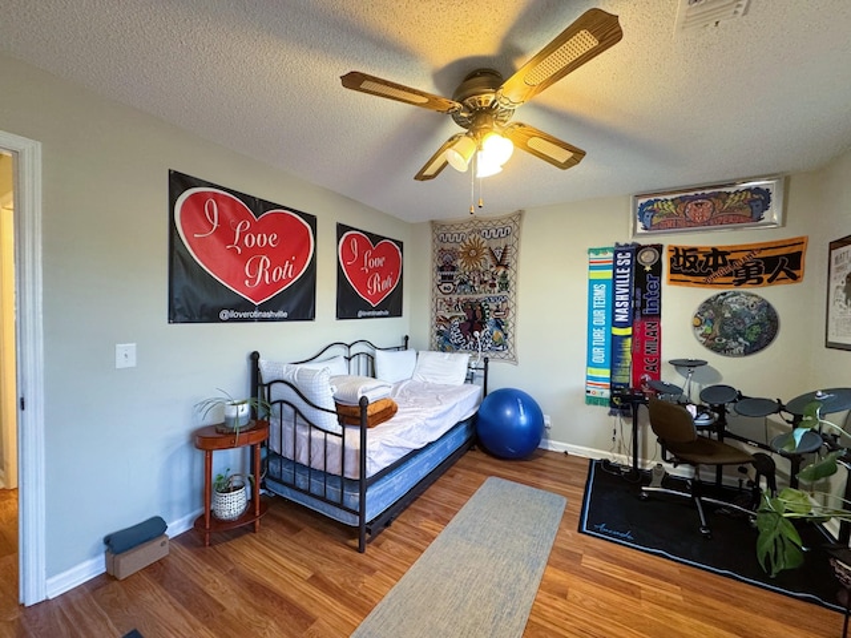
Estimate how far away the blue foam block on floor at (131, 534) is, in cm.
177.0
